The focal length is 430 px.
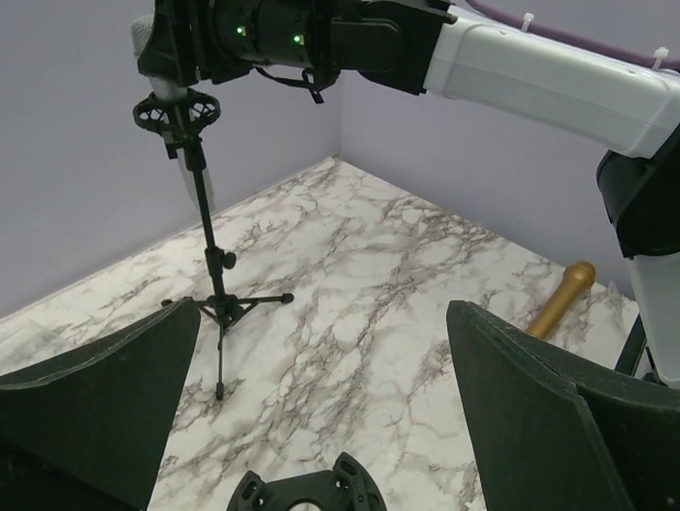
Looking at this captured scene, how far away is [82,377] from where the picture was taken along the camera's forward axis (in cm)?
8.5

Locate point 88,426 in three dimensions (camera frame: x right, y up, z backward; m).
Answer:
(-0.051, -0.034, -0.086)

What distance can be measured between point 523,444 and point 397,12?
298 millimetres

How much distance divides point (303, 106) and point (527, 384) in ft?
2.974

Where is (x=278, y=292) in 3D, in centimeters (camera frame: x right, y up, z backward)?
(-10.0, -6.1, -69.9)

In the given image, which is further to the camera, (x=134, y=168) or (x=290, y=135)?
(x=290, y=135)

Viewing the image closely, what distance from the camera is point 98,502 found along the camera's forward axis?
8.9 cm

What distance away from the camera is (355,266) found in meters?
0.760

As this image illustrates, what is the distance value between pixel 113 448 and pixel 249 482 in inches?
7.80

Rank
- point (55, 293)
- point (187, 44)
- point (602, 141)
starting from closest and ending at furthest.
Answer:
point (602, 141), point (187, 44), point (55, 293)

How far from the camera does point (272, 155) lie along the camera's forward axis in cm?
91.4

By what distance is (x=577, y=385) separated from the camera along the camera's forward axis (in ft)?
0.245

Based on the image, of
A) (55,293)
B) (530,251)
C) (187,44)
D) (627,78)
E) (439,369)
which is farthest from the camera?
(530,251)

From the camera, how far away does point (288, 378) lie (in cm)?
57.9

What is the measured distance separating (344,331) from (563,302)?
354 mm

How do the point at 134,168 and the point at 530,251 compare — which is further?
the point at 530,251

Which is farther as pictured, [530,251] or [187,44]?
[530,251]

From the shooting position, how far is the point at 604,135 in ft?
1.045

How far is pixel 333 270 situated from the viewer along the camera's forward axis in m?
0.747

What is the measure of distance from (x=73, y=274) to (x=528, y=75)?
69.8 centimetres

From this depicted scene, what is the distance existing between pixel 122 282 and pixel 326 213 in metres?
0.395

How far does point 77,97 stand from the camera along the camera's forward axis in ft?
1.894

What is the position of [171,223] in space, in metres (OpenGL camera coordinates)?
(-0.309, 0.059, -0.792)
